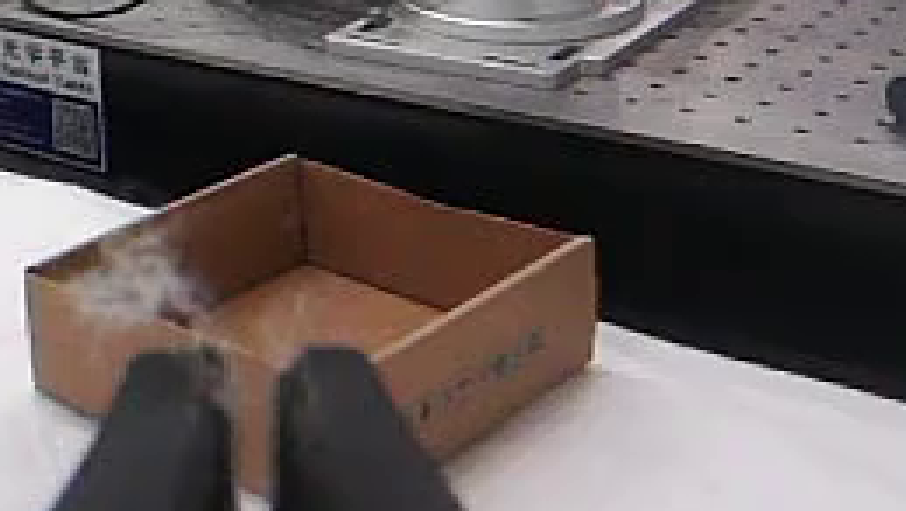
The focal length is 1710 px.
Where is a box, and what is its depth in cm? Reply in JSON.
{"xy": [299, 257], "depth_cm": 74.3}
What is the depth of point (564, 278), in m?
0.632
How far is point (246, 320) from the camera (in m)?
0.691
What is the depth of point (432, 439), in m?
0.587
